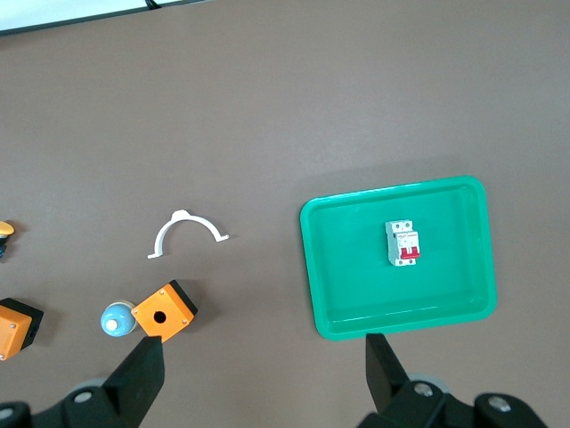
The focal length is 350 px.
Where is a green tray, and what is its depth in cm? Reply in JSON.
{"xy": [362, 294], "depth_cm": 64.6}
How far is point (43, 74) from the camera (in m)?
0.624
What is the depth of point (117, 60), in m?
0.621
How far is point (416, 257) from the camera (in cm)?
57.1
